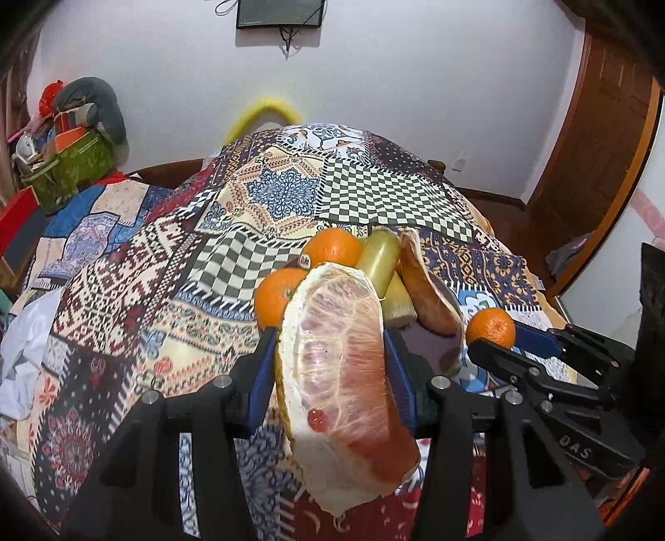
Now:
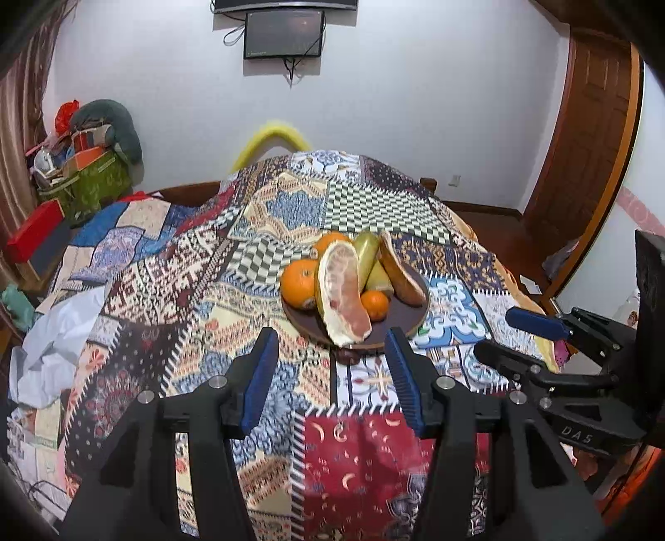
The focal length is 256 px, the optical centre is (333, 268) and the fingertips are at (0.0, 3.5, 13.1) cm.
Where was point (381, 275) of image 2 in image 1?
[400, 292]
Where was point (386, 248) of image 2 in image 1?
[412, 254]
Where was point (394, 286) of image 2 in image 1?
[416, 308]
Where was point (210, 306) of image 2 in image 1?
[160, 337]
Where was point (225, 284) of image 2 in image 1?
[181, 303]
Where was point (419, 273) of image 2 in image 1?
[446, 285]
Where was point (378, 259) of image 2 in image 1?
[395, 267]
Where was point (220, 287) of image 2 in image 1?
[174, 308]
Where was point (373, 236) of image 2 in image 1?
[391, 237]
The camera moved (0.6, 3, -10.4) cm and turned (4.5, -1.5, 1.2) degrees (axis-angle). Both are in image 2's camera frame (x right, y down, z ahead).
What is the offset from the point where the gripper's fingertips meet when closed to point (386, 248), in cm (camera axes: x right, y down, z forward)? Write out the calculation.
Same point in image 1: (412, 254)
Lens distortion: small
Without the rotation = (412, 254) rotated by (-4.5, 1.5, -1.2) degrees = (419, 272)
Parallax in x = 419 - 386 = 33 px
Pixels from centre = 419 - 333 = 86 px
Depth = (focal length * move right - pixels from centre * move ahead) / parallax = (256 * 0.6 - 86 * (-10.4)) / 33 = (153.6 - (-894.4)) / 33 = 1048 / 33 = 31.8 cm
Right of the camera = (x - centre x) * depth / focal length = (386 - 333) * 31.8 / 256 = 6.6 cm
Down from the camera = (y - centre y) * depth / focal length = (248 - 268) * 31.8 / 256 = -2.5 cm
From the fingertips = (right, down, depth) - fingertips = (6.6, -2.5, 31.8) - (0.0, 3.5, 13.1) = (6.6, -6.0, 18.7) cm
Between the fingers? no
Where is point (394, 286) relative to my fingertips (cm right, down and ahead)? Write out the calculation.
Same point in image 1: (416, 308)
Lens distortion: small
Without the rotation = (416, 308) rotated by (-4.5, 1.5, -1.2) degrees = (426, 327)
Parallax in y = 327 - 286 = 41 px
Pixels from centre = 327 - 268 = 59 px
Depth = (focal length * move down - pixels from centre * move ahead) / parallax = (256 * 3 - 59 * (-10.4)) / 41 = (768 - (-613.6)) / 41 = 1381.6 / 41 = 33.7 cm
Right of the camera ≈ 8.2 cm
Down from the camera ≈ 2.5 cm
From the fingertips = (right, down, depth) - fingertips = (8.2, 2.5, 33.7) - (0.0, 3.5, 13.1) = (8.2, -1.0, 20.6) cm
Between the fingers? no
